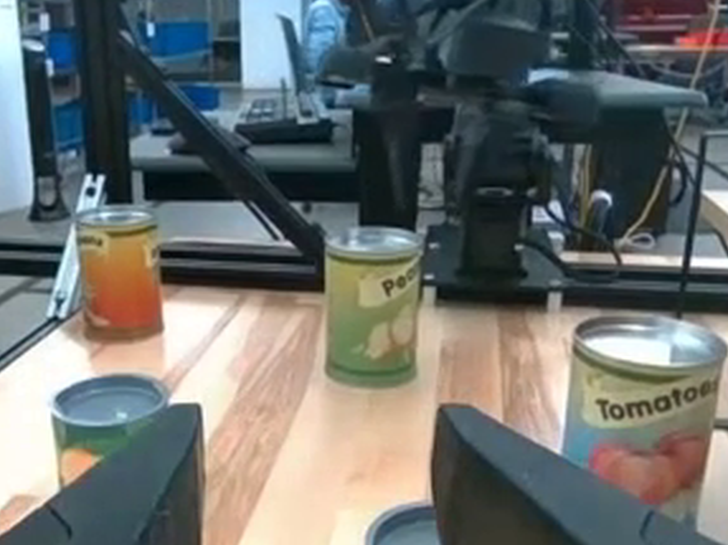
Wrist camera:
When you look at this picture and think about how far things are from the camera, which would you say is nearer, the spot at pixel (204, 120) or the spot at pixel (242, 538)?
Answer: the spot at pixel (242, 538)
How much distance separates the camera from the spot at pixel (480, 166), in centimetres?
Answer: about 71.6 centimeters
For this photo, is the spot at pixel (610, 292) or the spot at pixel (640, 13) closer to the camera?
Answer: the spot at pixel (610, 292)
